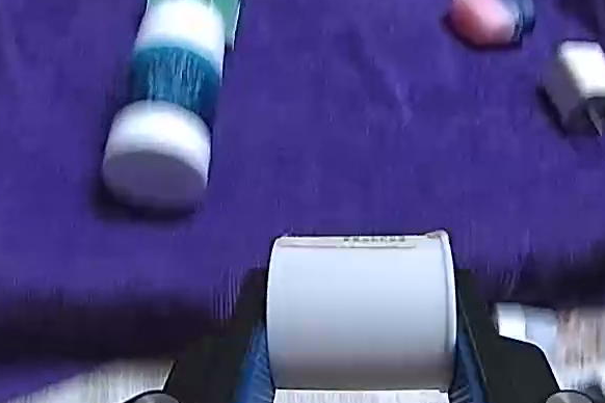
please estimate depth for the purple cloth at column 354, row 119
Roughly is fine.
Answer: Approximately 25 centimeters.
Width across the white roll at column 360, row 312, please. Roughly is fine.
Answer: Somewhere near 3 centimeters.
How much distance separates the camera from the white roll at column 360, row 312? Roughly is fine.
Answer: Its depth is about 10 centimeters.
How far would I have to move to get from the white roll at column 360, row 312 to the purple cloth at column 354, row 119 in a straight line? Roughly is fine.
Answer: 16 centimeters
